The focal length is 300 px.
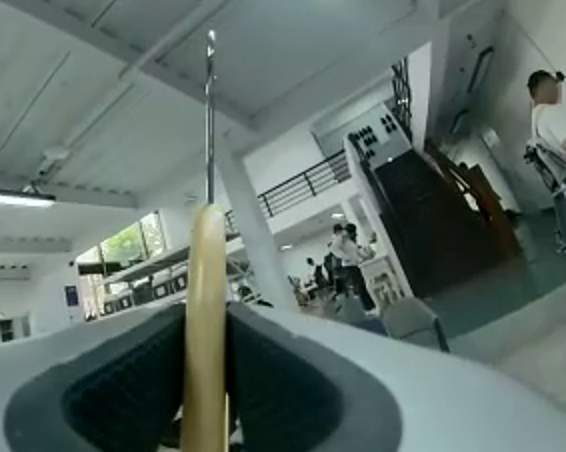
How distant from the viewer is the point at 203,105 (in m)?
2.137

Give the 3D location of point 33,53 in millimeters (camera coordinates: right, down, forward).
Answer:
(-1444, -979, 1187)

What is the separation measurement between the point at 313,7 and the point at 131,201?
121.52 inches

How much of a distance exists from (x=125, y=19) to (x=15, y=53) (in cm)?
71.7

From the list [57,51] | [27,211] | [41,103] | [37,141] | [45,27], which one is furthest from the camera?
[27,211]

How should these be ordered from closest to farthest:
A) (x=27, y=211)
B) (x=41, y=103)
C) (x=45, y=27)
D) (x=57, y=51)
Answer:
(x=45, y=27), (x=57, y=51), (x=41, y=103), (x=27, y=211)

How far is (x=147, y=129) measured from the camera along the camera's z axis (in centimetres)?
243.9

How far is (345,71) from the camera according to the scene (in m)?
2.636

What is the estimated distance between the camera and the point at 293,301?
293.7 centimetres

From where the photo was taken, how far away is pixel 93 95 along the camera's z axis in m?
1.755

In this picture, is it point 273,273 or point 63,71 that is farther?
point 273,273

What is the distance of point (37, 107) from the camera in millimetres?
1588

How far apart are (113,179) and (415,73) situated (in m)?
3.964

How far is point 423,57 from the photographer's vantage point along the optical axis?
2.972 meters

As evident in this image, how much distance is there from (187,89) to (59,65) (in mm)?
929

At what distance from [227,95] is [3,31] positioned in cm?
182.8

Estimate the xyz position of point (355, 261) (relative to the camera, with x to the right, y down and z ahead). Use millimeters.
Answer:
(1100, 543, 4796)

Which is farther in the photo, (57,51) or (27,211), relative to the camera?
(27,211)

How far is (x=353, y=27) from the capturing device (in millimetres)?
2238

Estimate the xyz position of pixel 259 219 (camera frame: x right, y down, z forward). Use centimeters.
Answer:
(-23.3, -6.5, 302.0)

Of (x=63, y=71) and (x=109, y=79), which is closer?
(x=63, y=71)

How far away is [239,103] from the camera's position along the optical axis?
8.738 ft

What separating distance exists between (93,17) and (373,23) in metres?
2.246
